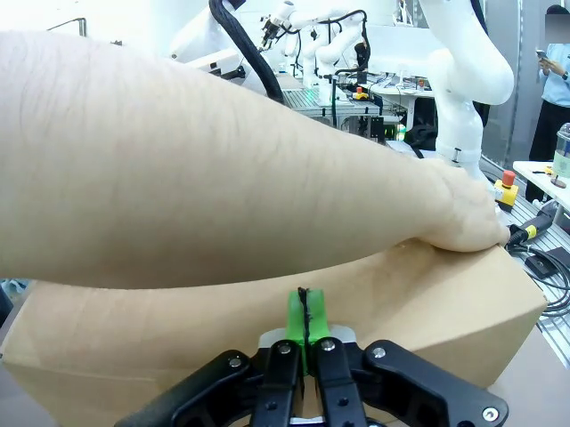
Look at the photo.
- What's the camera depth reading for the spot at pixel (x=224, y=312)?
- 162 millimeters
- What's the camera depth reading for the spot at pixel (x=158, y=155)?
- 84 millimeters
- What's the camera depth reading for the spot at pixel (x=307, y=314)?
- 128 millimeters
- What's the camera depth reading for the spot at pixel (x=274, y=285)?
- 186 millimeters
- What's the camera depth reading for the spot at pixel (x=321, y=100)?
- 2248 millimeters
